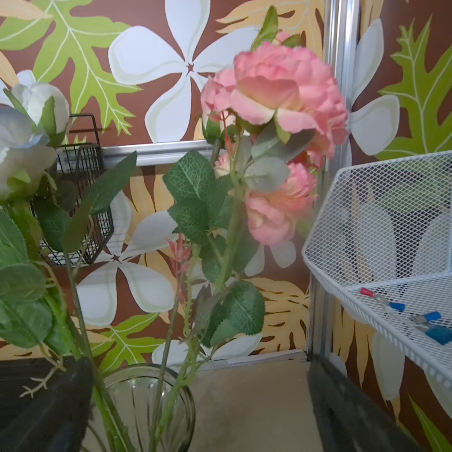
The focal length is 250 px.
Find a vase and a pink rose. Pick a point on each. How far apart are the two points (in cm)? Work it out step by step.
Vase: at (131, 383), depth ≈ 20.9 cm
Pink rose: at (287, 87), depth ≈ 12.1 cm
Gap across the image ≈ 20.7 cm
Depth gap = 20.9 − 12.1 = 8.8 cm
Distance = √(gap across the image² + depth gap²) = √(20.7² + 8.8²) = 22.5 cm
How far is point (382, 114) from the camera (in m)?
0.33
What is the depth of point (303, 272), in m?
0.50
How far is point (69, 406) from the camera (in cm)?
7.8
